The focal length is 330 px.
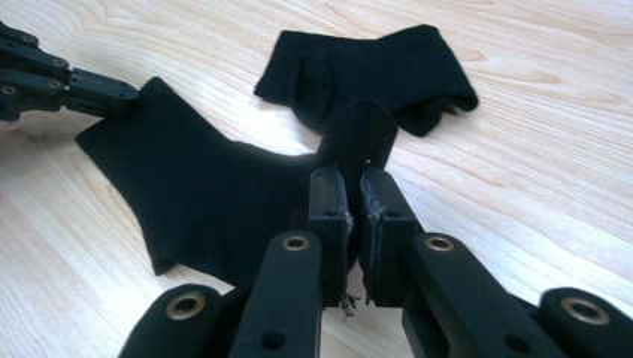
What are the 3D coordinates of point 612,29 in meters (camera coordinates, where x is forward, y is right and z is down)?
(0.229, 0.210, -0.106)

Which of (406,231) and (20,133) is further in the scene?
(20,133)

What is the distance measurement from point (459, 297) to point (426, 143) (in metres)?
0.157

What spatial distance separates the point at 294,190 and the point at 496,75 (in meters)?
0.160

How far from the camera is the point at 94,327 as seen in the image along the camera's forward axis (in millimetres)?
168

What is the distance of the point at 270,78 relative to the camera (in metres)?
0.233

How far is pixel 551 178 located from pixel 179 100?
24.5 cm

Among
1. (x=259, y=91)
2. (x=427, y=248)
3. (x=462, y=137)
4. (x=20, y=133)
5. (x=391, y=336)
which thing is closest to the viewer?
(x=427, y=248)

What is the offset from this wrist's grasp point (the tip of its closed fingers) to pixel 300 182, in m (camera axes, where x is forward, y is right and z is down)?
(0.080, -0.018, -0.004)

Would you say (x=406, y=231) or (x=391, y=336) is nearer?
(x=406, y=231)

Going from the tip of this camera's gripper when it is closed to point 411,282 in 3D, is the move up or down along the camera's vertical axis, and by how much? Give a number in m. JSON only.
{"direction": "down", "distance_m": 0.017}

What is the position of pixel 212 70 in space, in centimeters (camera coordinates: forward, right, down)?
(25.8, -8.2, -8.6)

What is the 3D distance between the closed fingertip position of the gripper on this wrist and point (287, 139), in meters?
0.111

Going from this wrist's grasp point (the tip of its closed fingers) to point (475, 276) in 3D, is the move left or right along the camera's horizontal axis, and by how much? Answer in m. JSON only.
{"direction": "right", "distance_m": 0.021}

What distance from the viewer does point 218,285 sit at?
6.84 inches

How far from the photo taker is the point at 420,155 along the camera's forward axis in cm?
19.7

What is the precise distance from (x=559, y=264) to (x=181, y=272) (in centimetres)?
19.5

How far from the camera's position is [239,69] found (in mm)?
255

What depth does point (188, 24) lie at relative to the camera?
11.55 inches

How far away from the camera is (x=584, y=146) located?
187 millimetres

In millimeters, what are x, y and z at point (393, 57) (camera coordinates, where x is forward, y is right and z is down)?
(223, 53, -84)

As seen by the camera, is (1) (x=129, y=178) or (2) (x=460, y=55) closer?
(1) (x=129, y=178)

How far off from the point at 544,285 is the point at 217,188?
0.594ft

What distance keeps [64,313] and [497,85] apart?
0.294 m

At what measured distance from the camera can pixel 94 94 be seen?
20.7 centimetres

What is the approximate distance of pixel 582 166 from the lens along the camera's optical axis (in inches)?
7.13

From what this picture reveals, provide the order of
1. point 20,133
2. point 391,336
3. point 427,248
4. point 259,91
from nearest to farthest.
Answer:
1. point 427,248
2. point 391,336
3. point 259,91
4. point 20,133
